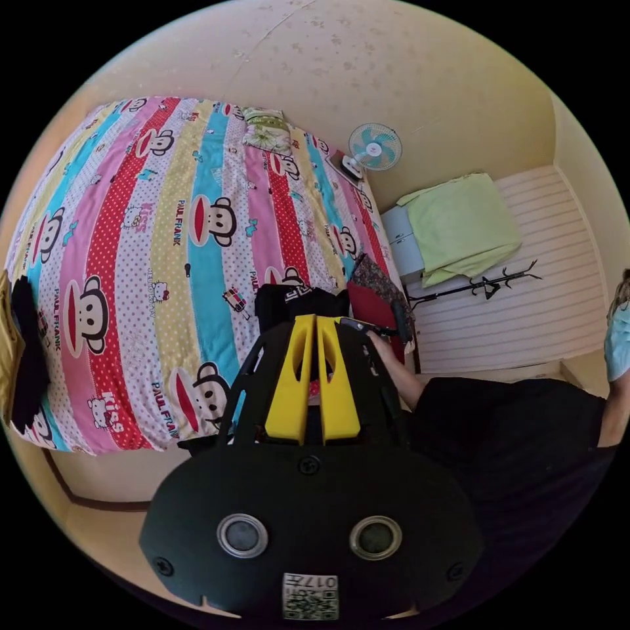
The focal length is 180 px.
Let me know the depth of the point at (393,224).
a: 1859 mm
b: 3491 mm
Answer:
a
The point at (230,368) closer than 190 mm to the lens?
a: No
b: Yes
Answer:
a
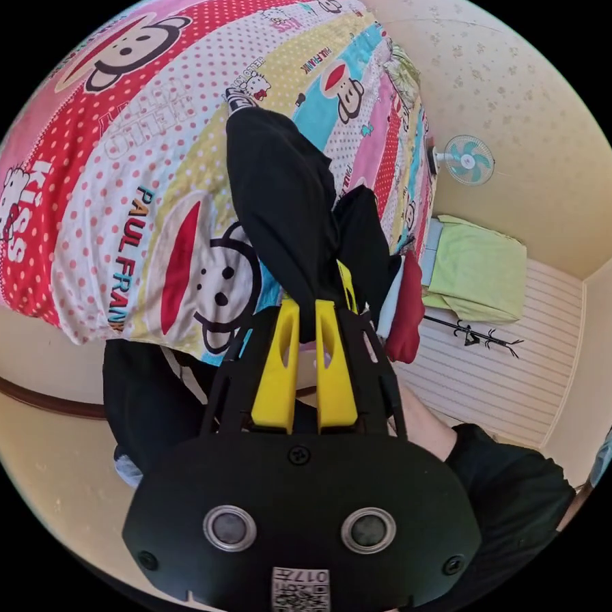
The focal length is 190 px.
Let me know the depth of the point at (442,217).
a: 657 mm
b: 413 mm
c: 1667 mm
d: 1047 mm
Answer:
c
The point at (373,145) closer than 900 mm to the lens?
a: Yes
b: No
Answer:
a
